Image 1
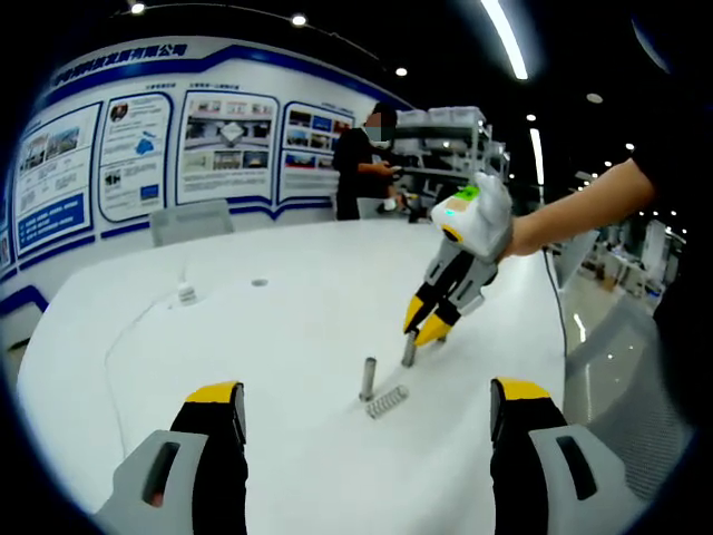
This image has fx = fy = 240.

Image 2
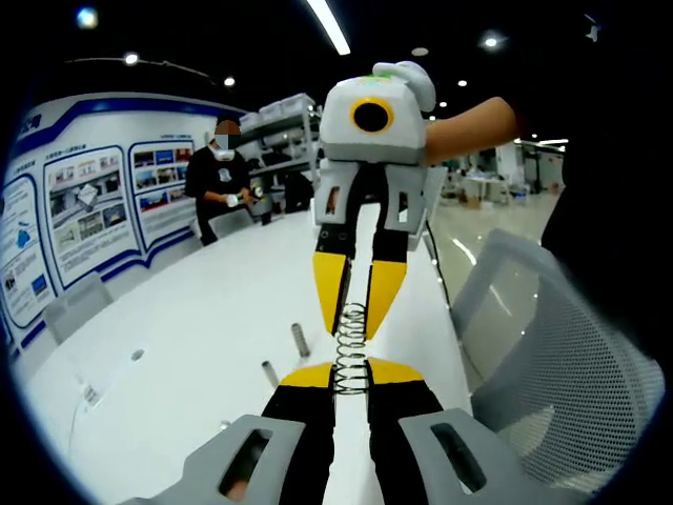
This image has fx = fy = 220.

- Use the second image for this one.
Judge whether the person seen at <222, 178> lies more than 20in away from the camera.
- Yes
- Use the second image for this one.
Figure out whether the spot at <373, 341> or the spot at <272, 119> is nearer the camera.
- Comparing the spot at <272, 119> with the spot at <373, 341>, the nearer to the camera is the spot at <373, 341>.
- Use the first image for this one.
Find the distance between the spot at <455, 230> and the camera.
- The spot at <455, 230> appears at a camera distance of 8.4in.
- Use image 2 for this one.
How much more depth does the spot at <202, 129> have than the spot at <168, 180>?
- Depth-wise, the spot at <202, 129> exceeds the spot at <168, 180> by 13.8in.
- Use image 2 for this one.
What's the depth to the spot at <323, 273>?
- The camera sees the spot at <323, 273> at a depth of 5.2in.
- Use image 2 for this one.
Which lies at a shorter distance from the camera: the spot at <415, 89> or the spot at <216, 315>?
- Comparing the spot at <415, 89> and the spot at <216, 315>, the smaller distance from the camera belongs to the spot at <415, 89>.
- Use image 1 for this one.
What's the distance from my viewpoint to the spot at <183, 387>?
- The camera is separated from the spot at <183, 387> by 7.8in.
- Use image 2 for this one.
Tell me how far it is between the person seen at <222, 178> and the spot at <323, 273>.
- The direct distance between the person seen at <222, 178> and the spot at <323, 273> works out to 61.9in.
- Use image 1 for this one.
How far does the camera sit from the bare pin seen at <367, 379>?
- The bare pin seen at <367, 379> appears at a camera distance of 8.9in.
